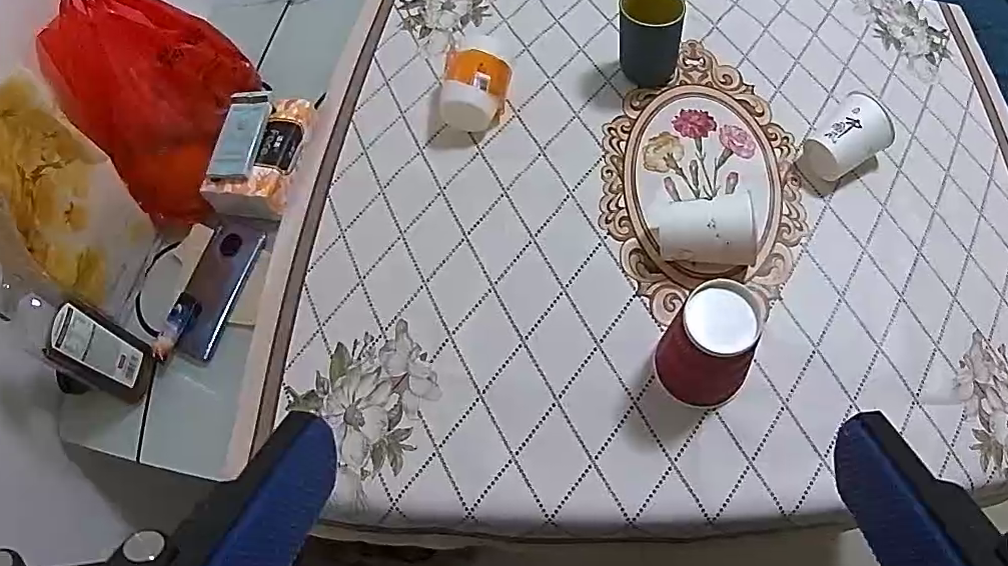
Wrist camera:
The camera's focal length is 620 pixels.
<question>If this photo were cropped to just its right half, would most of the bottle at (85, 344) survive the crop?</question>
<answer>no</answer>
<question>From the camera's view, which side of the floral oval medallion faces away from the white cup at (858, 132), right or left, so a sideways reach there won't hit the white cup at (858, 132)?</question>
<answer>left</answer>
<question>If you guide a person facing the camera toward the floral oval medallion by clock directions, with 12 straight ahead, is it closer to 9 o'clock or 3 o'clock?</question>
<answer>9 o'clock</answer>
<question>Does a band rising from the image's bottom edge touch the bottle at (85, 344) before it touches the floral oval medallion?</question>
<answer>yes</answer>
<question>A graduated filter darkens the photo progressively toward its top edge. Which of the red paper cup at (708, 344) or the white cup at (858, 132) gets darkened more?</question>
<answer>the white cup</answer>
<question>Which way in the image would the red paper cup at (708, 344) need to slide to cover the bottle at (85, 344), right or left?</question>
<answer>left</answer>
